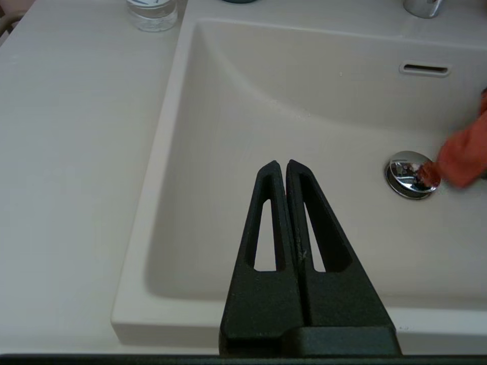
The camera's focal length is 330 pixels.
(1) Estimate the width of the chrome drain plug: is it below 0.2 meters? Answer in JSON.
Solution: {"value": true}
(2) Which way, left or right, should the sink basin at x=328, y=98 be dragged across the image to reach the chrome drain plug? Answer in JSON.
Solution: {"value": "right"}
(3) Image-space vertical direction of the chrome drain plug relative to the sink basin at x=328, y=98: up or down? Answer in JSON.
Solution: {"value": "down"}
